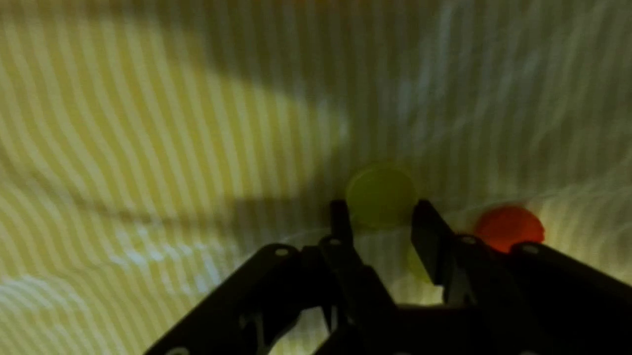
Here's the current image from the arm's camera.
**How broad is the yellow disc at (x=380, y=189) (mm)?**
31 mm.

